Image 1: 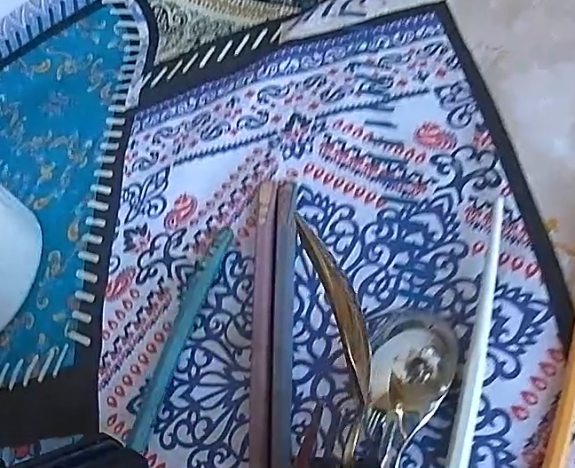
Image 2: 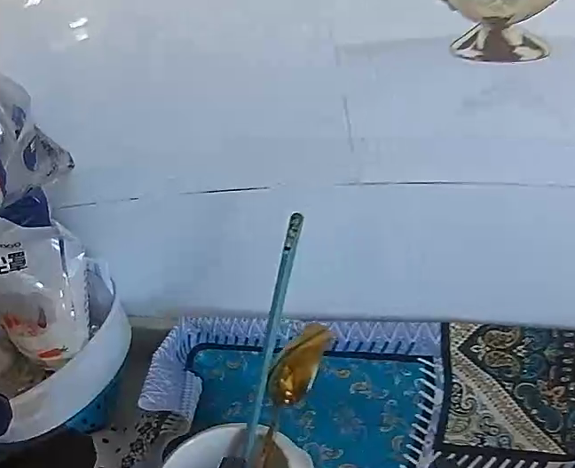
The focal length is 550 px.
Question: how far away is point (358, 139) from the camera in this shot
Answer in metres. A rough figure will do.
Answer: Approximately 0.35 m.

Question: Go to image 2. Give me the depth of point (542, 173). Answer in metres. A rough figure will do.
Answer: It's about 0.31 m away.

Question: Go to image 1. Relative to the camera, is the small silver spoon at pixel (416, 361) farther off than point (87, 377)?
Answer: nope

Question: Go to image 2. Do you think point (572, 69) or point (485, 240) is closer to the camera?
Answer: Point (572, 69) sits closer.

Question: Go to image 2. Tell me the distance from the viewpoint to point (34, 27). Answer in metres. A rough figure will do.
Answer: 0.39 m or so.

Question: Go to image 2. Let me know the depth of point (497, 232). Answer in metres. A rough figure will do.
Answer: Approximately 0.34 m.

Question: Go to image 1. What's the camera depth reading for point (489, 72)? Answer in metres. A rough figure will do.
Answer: It's roughly 0.22 m from the lens.

